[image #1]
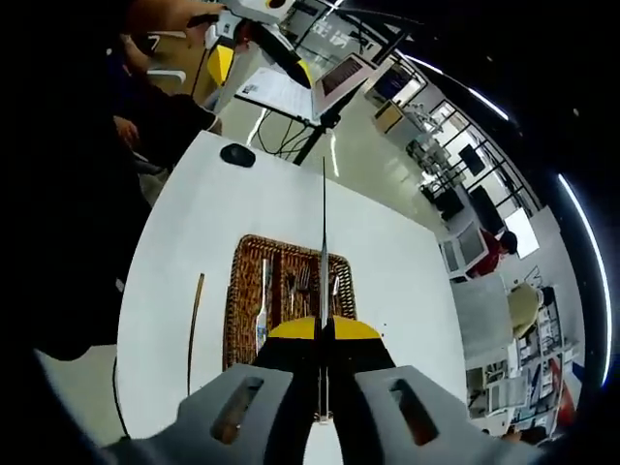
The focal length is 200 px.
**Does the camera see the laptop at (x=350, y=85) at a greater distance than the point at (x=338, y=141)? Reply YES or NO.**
NO.

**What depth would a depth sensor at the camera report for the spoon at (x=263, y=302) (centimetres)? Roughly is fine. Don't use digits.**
Thirty-six centimetres.

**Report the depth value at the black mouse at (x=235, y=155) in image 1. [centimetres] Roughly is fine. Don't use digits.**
Forty-eight centimetres.

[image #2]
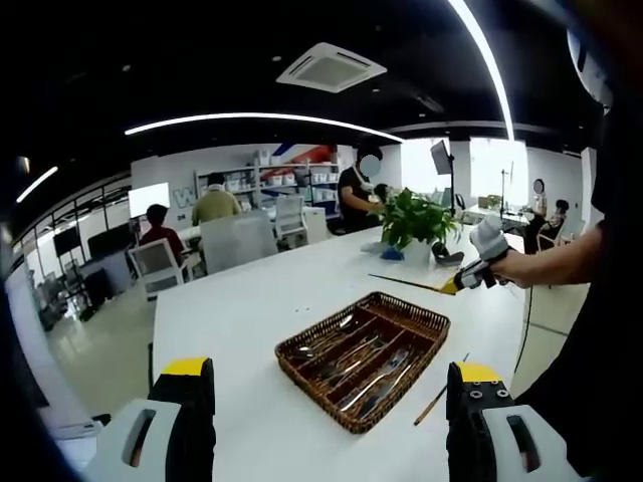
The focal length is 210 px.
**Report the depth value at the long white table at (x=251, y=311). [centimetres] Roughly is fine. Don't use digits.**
Sixty-five centimetres.

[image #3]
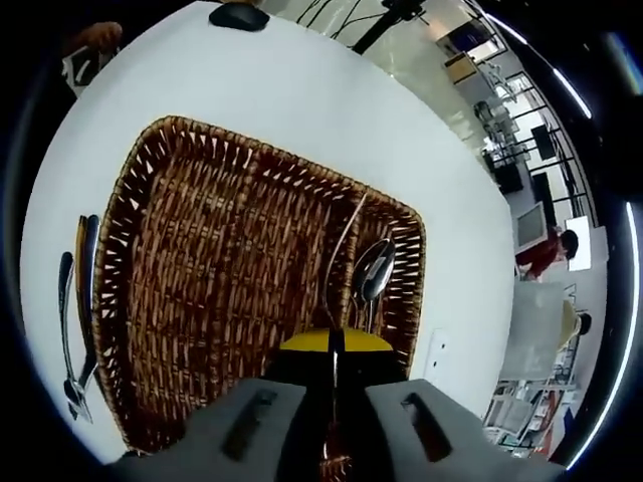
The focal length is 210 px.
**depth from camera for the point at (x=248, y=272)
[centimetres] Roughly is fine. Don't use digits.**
Fifteen centimetres.

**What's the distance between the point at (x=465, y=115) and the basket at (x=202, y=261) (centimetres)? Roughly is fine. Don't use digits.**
Four hundred seventy-nine centimetres.

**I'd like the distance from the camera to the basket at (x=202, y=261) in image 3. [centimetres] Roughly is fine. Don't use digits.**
Fourteen centimetres.

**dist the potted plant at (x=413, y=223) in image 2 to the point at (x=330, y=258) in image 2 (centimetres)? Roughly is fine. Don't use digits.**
Forty-six centimetres.

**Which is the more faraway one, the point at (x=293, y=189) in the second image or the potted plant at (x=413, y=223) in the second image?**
The point at (x=293, y=189) in the second image.

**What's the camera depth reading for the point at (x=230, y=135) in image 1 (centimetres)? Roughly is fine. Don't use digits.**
One hundred seventy-one centimetres.

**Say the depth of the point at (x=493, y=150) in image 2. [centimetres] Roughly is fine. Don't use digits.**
Three hundred fifty-nine centimetres.

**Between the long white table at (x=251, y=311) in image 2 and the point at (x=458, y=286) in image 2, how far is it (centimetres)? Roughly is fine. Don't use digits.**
Sixty centimetres.

